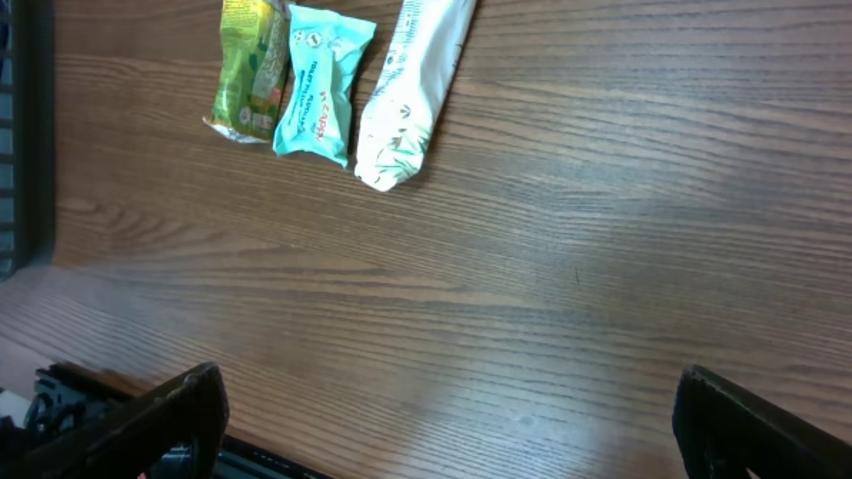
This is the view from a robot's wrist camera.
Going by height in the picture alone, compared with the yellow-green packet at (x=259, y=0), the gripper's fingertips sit lower.
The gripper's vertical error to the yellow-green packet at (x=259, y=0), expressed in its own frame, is 7.8 centimeters up.
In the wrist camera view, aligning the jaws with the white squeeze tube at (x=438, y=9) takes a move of 0.9 centimeters left and 7.1 centimeters up.
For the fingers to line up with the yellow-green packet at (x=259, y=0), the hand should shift 15.1 centimeters left.
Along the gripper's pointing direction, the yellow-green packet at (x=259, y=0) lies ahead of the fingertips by 32.9 centimeters.
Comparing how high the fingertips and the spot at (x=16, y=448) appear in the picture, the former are higher.
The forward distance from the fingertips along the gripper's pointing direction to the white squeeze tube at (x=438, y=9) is 29.4 centimeters.
